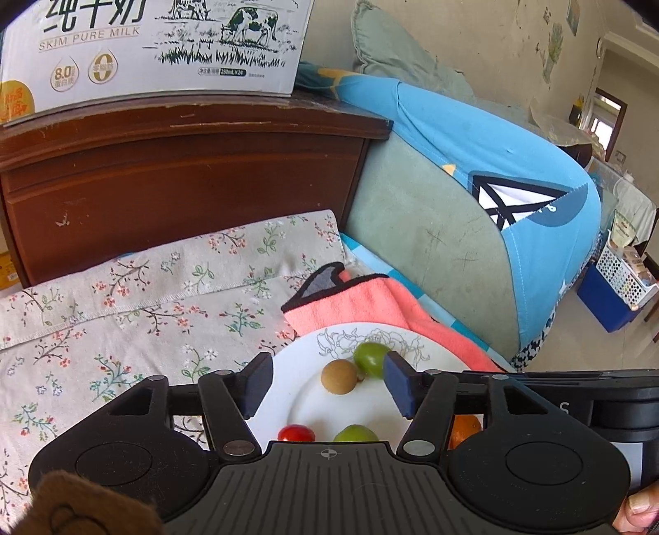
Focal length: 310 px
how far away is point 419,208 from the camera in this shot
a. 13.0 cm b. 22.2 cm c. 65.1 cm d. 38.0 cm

d

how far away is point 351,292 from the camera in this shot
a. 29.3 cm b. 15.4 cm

a

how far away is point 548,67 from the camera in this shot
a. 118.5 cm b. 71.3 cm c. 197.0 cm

a

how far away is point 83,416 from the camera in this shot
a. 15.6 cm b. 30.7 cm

a

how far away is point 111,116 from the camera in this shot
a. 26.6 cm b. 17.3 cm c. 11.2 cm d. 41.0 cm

b

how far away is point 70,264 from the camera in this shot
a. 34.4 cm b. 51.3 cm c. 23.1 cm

c

